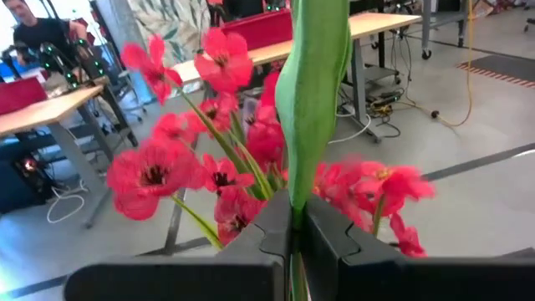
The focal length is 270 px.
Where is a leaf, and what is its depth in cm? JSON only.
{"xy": [316, 62], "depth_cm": 8.0}
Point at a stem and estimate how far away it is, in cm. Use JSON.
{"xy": [378, 212], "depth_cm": 14.8}
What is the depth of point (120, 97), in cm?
379.4
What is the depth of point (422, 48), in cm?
343.5
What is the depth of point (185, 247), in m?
1.648
